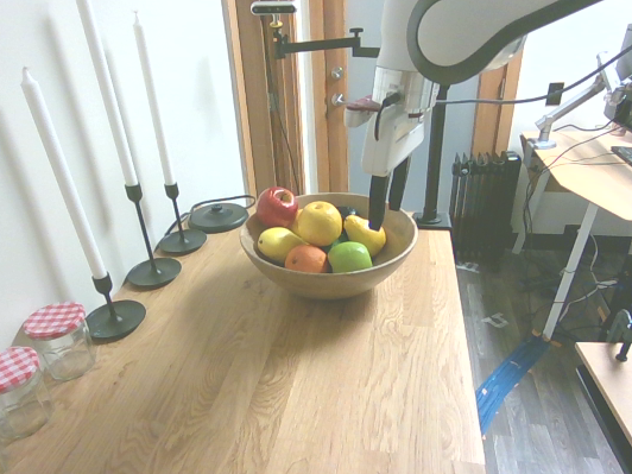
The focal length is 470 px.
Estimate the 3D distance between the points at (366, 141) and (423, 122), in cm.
17.2
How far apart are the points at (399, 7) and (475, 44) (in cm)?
14.8
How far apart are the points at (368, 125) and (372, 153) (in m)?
0.036
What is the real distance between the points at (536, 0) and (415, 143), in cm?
28.3
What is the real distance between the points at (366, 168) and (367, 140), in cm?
3.5
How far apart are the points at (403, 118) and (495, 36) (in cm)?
16.7
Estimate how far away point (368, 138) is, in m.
0.593
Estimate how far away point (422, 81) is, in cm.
59.7
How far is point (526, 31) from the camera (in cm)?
44.7
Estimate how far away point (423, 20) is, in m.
0.478
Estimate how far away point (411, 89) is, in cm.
60.0
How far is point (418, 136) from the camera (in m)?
0.711
